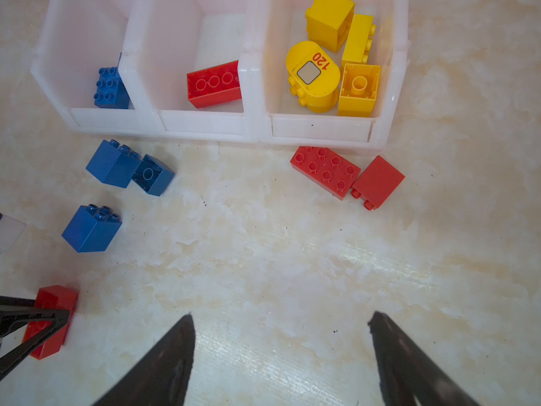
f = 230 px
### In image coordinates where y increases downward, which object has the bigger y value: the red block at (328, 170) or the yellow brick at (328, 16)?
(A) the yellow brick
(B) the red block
B

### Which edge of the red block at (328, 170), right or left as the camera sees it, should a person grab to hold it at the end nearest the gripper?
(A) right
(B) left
B

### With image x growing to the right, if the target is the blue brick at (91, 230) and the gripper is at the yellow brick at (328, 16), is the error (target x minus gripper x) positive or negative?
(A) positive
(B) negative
B

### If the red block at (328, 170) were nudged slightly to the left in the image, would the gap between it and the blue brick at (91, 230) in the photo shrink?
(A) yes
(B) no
A

